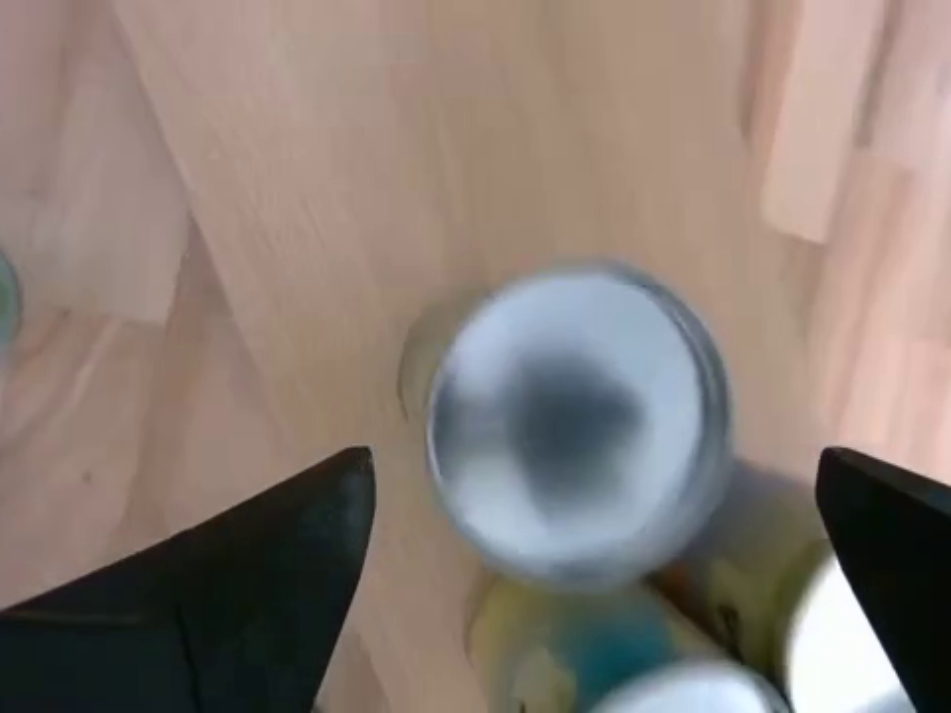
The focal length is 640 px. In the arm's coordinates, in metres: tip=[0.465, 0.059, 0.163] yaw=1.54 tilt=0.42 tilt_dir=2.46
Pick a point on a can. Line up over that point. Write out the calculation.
Can: at (575, 408)
Spot straight below the gripper: (574, 451)
Offset right in the image ≈ 0.000 m
Offset up in the image ≈ 0.009 m
Image right, in the arm's axes = (cos(yaw), sin(yaw)) = (cos(1.54), sin(1.54)) = (0.031, 1.000)
Image up, in the arm's axes = (-sin(yaw), cos(yaw)) = (-1.000, 0.031)
Move = offset right · image right + offset up · image up = 0.000 · (0.031, 1.000) + 0.009 · (-1.000, 0.031) = (-0.009, 0.000) m
New position = tip + move = (0.465, 0.059) + (-0.009, 0.000) = (0.456, 0.059) m
Length of the move = √((-0.009)² + 0.000²) = 0.009 m
Lined up to begin with (within 0.02 m)? 0.009 < 0.02, so yes
